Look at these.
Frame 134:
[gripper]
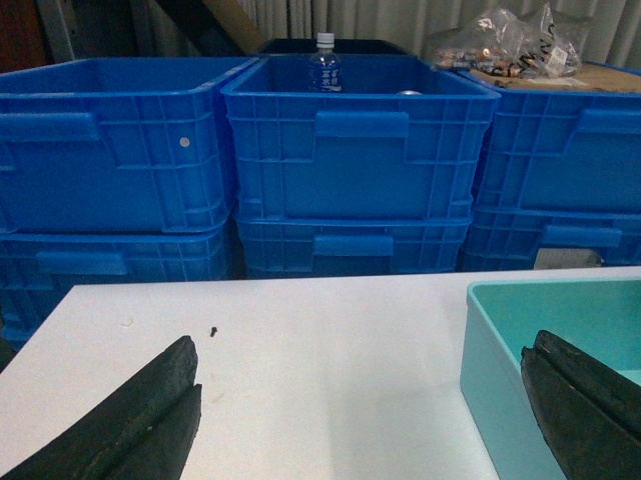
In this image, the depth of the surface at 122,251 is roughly 19.4in.
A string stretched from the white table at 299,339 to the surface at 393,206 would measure 8.3in.
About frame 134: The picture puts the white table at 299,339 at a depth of 16.7in.
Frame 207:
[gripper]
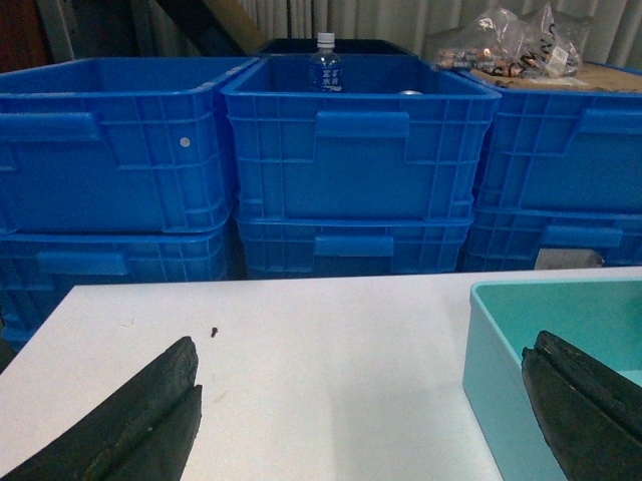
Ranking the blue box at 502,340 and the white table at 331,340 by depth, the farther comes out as the white table.
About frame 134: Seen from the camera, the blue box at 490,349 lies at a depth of 11.1in.
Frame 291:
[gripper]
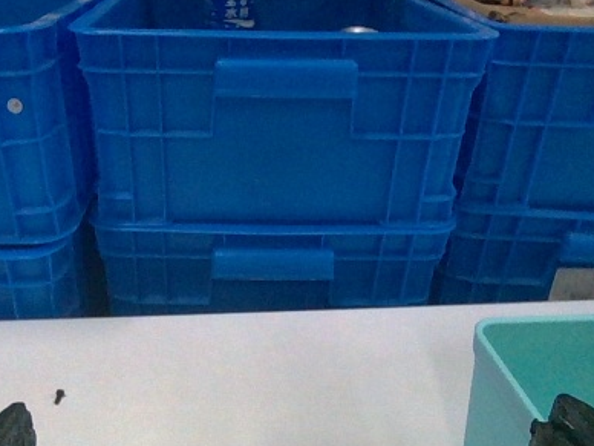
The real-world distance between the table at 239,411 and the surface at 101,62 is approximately 10.7in.
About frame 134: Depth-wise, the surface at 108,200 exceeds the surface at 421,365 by 3.1in.
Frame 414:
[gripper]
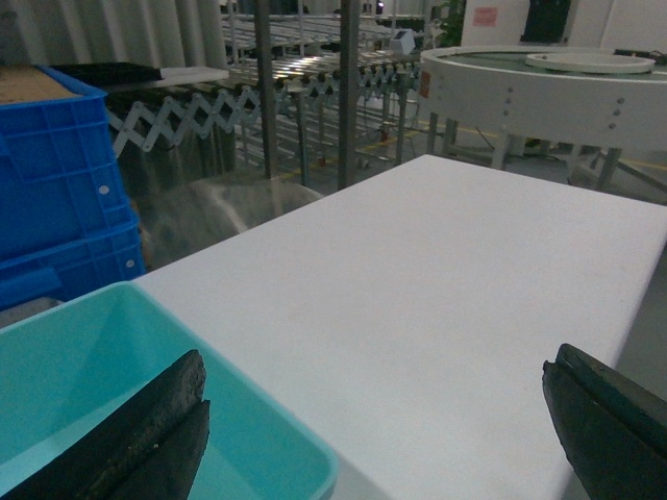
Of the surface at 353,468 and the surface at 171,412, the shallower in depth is the surface at 171,412.
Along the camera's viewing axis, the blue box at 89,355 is 13.6in out.
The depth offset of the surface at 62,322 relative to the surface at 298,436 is 4.2in.
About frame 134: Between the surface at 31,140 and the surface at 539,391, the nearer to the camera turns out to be the surface at 539,391.
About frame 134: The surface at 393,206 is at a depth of 20.6in.
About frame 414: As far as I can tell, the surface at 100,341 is 13.7in from the camera.
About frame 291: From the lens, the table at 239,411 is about 16.1in away.
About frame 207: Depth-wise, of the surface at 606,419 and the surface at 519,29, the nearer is the surface at 606,419.
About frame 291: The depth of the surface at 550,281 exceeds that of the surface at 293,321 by 5.2in.
